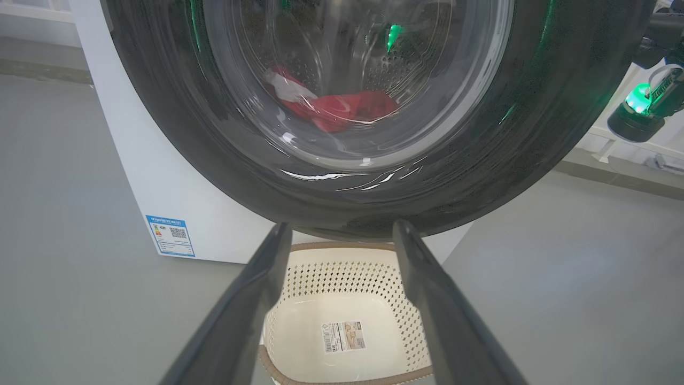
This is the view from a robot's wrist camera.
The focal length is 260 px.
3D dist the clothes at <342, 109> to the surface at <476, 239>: 64.1 cm.
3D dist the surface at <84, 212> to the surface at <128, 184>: 12.2 cm.
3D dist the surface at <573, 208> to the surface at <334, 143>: 125.4 cm.
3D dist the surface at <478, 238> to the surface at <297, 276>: 61.1 cm.
